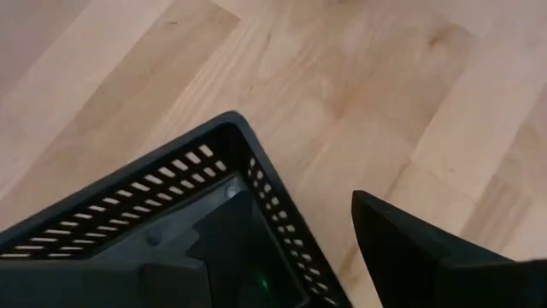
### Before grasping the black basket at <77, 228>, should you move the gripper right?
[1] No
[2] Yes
1

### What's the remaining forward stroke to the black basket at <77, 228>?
0.010 meters

